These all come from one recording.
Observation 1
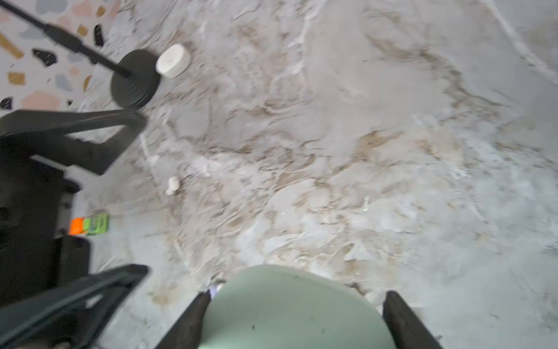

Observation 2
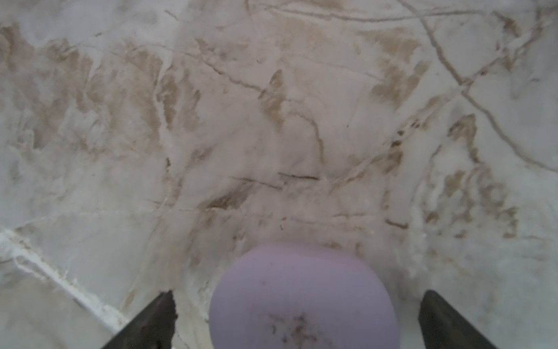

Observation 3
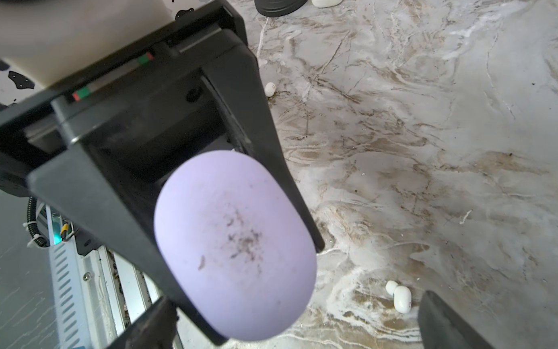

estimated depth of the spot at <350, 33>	41.5cm
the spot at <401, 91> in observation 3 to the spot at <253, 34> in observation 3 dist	28.9cm
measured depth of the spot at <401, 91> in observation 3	34.5cm
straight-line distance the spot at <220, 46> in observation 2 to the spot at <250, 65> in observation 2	1.6cm
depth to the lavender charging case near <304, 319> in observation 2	8.3cm
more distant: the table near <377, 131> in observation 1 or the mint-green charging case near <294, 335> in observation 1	the table
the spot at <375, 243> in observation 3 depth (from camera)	28.5cm
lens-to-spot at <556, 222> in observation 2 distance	9.0cm
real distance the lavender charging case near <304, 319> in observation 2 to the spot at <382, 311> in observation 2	2.3cm
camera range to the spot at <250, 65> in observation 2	11.5cm
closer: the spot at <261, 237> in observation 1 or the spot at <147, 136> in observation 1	the spot at <261, 237> in observation 1
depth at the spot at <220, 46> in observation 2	11.9cm
